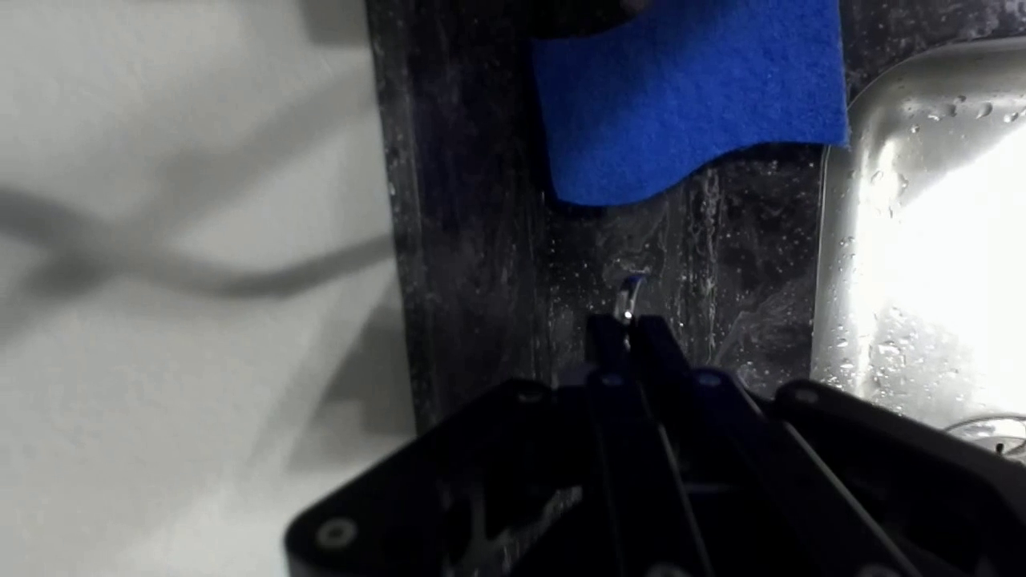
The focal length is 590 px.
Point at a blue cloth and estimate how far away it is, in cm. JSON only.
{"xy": [710, 78], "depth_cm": 21.8}
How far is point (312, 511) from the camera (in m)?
0.089
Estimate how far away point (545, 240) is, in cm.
28.9
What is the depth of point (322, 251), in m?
0.171
